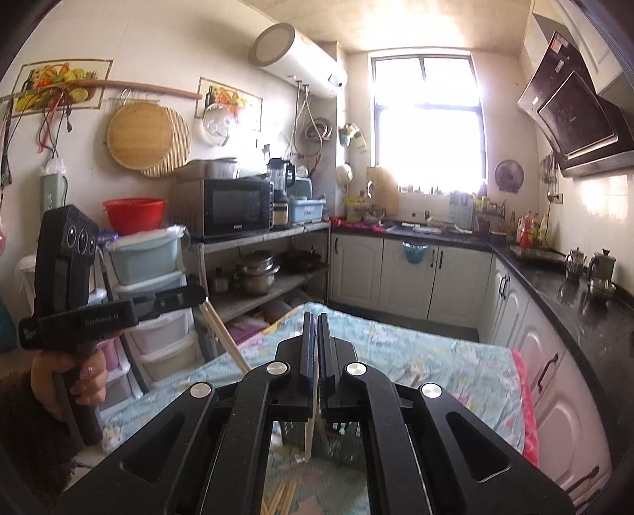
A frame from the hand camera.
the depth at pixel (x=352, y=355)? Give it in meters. 0.091
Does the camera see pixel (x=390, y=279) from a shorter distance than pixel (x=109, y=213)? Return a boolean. False
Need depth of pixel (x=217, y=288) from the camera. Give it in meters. 1.318
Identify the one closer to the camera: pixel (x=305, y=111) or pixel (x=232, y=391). pixel (x=232, y=391)
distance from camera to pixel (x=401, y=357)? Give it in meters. 0.586
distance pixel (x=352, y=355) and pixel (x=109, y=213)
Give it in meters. 1.006
